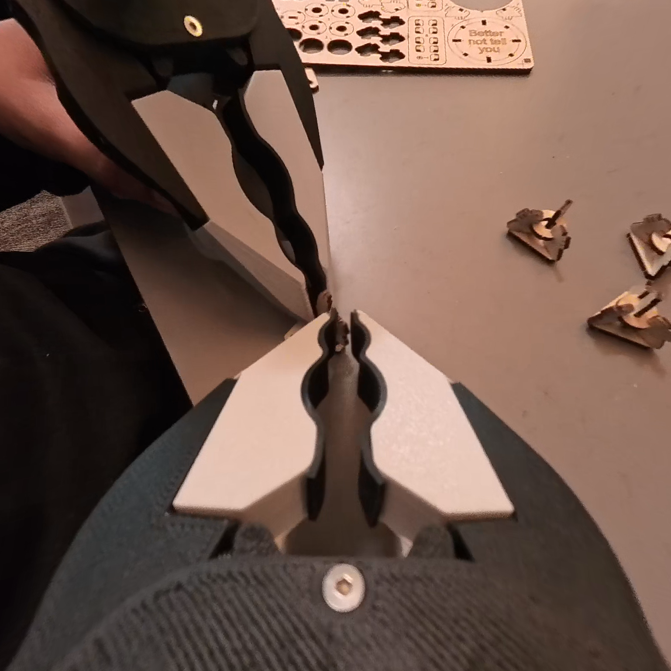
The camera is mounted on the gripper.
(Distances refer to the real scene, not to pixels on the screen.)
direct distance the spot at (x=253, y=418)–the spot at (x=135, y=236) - 17.0 centimetres
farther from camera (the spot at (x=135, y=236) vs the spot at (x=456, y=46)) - The spot at (x=456, y=46)
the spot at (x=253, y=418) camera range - 8.3 centimetres
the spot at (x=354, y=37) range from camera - 25.5 centimetres
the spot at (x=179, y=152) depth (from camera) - 12.3 centimetres
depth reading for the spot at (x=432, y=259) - 18.8 centimetres
